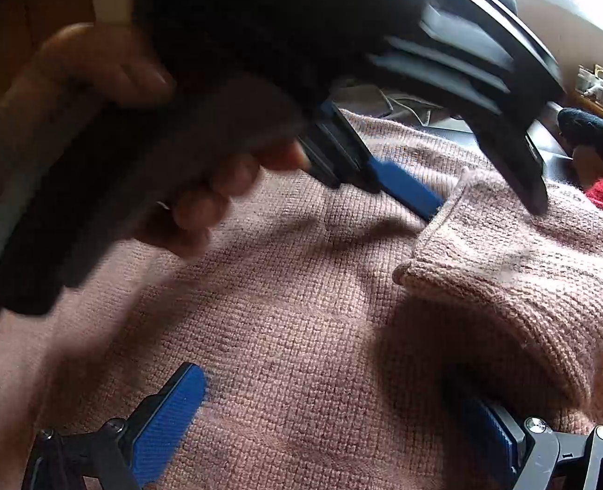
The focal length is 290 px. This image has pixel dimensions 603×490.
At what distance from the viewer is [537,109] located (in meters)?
0.06

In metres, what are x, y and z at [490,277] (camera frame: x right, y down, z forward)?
(0.074, 0.011, 0.095)

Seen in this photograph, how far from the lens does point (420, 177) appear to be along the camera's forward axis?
0.679ft

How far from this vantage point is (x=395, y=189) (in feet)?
0.51

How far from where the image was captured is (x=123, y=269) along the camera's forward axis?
0.719ft

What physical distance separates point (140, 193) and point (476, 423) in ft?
0.40

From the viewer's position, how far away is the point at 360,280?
16.7cm

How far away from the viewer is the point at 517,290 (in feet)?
0.27

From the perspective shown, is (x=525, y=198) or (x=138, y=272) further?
(x=138, y=272)

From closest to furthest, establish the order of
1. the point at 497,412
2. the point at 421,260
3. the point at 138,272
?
1. the point at 497,412
2. the point at 421,260
3. the point at 138,272

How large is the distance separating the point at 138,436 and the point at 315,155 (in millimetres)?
152

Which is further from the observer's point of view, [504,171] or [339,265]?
[339,265]

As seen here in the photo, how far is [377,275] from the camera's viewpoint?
0.17m

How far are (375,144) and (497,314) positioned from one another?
0.663ft

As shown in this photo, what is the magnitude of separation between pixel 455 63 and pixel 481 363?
114 millimetres

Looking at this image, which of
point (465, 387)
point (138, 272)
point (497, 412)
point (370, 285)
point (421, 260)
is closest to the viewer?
point (497, 412)

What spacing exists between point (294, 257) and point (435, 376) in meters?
0.11

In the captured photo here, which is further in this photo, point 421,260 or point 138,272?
point 138,272

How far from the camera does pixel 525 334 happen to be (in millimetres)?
72

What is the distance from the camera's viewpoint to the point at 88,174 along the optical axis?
0.06 metres

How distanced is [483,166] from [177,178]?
0.748ft

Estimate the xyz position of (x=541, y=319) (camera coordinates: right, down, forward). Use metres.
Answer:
(0.082, 0.023, 0.070)

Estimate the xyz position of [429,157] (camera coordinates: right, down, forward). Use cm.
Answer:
(10.8, -7.7, 22.2)
